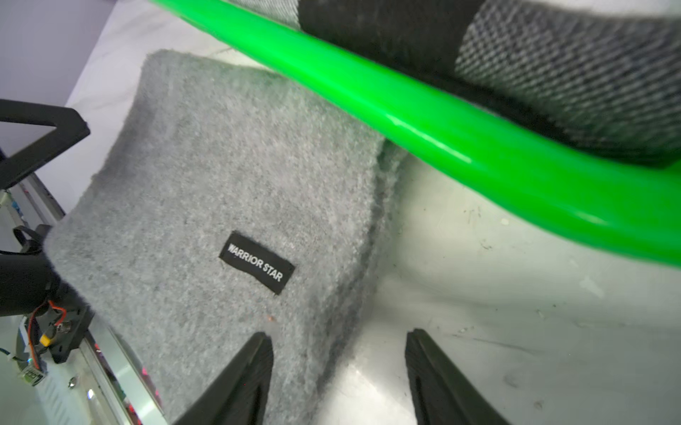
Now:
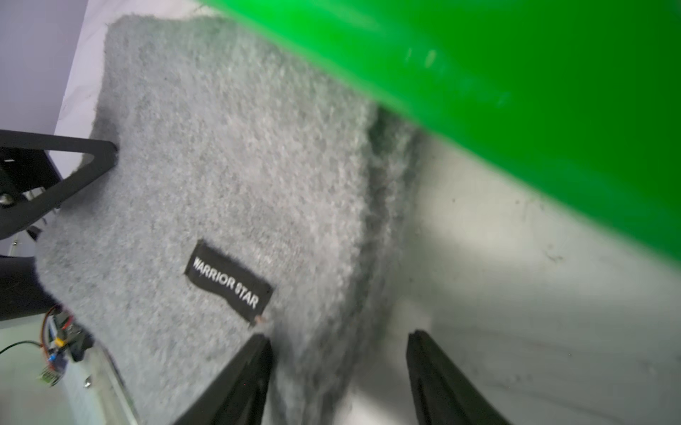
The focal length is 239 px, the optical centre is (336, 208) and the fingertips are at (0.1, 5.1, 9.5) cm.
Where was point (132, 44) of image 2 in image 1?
[174, 75]
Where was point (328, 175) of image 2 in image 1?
[350, 181]
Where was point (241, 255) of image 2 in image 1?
[269, 242]
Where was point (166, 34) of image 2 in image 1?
[213, 73]
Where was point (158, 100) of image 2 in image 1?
[198, 121]
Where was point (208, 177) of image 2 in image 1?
[244, 183]
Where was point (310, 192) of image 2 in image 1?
[334, 193]
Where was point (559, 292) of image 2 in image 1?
[490, 269]
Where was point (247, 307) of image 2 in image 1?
[273, 281]
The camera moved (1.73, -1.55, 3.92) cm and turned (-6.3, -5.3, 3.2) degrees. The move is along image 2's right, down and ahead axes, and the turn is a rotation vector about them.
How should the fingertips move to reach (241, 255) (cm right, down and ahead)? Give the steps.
In image 1: (269, 242)
Lens distortion: small
Without the rotation = (269, 242) rotated by (6.3, 5.3, -3.2) degrees = (294, 218)
Disparity in x = 294 - 241 = 53 px
Pixels from centre = 294 - 336 = -42 px
Depth = (focal length * move right - pixels from centre * move ahead) / disparity = (239 * 1.73 - (-42) * 3.92) / 53 = (413.47 - (-164.64)) / 53 = 578.11 / 53 = 10.9 cm
Right of the camera ~ -4.4 cm
Down from the camera ~ 2.0 cm
From the fingertips = (right, down, depth) - fingertips = (-4.4, 2.0, 10.9) - (0.1, 5.1, 9.5) = (-4.5, -3.1, 1.4) cm
Would closing now pinch that exact spot? no
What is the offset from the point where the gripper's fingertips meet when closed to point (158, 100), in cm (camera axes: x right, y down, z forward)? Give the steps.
In image 1: (198, 121)
Lens distortion: small
Without the rotation = (198, 121) rotated by (6.3, 5.3, -3.2) degrees = (216, 102)
Disparity in x = 216 - 158 = 58 px
Pixels from centre = 216 - 336 = -120 px
Depth = (focal length * move right - pixels from centre * move ahead) / disparity = (239 * 1.73 - (-120) * 3.92) / 58 = (413.47 - (-470.4)) / 58 = 883.87 / 58 = 15.2 cm
Right of the camera ~ -11.4 cm
Down from the camera ~ -6.4 cm
From the fingertips = (right, down, depth) - fingertips = (-11.4, -6.4, 15.2) - (0.1, 5.1, 9.5) = (-11.5, -11.5, 5.7) cm
Would closing now pinch that exact spot? no
